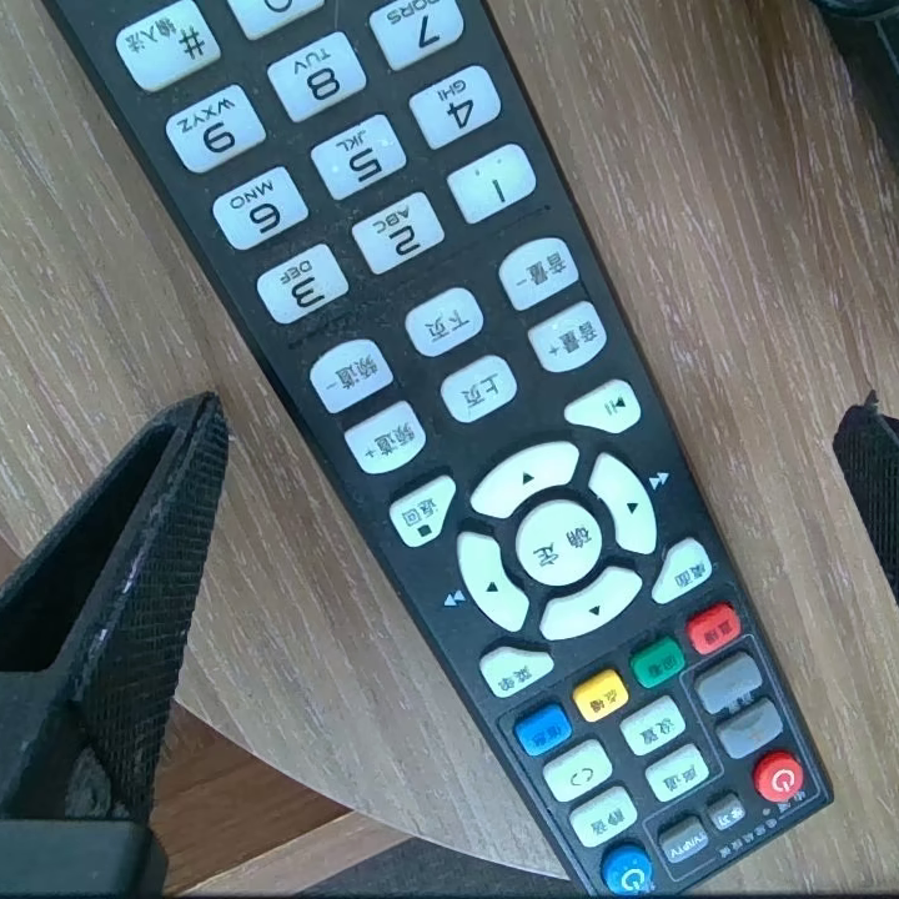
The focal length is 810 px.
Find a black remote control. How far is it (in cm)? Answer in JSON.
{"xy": [329, 122], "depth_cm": 10.2}
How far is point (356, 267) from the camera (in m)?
0.11
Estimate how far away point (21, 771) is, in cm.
6.1
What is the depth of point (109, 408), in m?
0.12
